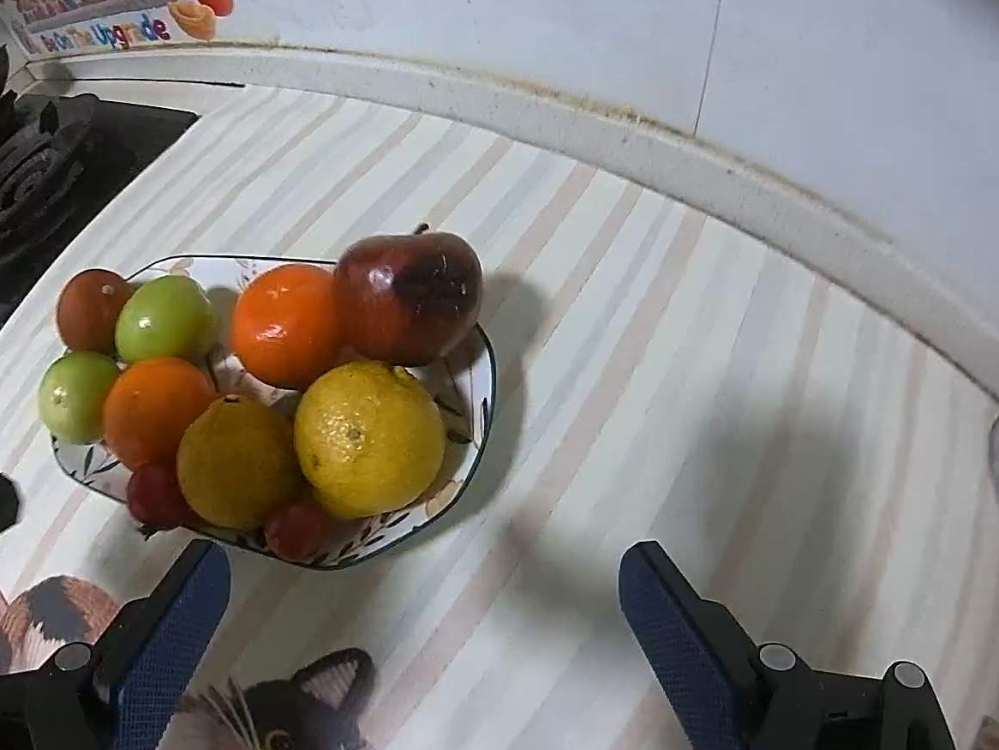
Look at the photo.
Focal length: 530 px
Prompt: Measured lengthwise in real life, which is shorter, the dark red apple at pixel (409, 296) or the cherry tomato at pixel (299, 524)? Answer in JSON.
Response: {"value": "cherry tomato"}

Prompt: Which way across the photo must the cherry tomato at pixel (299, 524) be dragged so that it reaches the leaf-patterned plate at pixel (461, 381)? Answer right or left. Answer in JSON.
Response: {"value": "right"}

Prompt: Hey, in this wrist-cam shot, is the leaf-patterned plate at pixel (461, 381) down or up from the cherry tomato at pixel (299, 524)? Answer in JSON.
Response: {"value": "up"}

